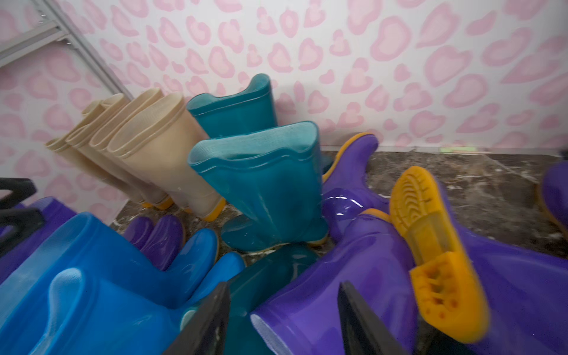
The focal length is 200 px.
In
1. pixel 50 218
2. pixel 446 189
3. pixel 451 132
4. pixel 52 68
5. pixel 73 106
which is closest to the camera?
pixel 50 218

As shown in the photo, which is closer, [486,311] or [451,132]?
[486,311]

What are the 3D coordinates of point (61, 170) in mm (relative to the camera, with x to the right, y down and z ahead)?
(-619, -20, 558)

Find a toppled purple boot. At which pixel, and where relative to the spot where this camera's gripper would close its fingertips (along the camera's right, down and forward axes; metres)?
[307, 301], offset (0.029, 0.082, 0.133)

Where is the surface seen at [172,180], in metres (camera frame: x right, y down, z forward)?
(-0.217, 0.004, 0.393)

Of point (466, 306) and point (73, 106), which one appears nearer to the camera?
point (466, 306)

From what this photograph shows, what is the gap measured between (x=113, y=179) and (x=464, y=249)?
69.3 cm

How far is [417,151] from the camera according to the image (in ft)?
1.723

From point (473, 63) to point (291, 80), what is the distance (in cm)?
36.2

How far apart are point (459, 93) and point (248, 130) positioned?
0.453m

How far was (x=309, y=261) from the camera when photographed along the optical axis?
346 mm

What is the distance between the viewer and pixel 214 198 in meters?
0.506

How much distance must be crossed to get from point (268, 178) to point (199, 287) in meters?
0.286

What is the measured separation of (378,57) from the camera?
1.356 feet

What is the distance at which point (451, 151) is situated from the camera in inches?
19.53

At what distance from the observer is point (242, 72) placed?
1.694 feet

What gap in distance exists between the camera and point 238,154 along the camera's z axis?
0.743 ft

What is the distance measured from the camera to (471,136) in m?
0.486
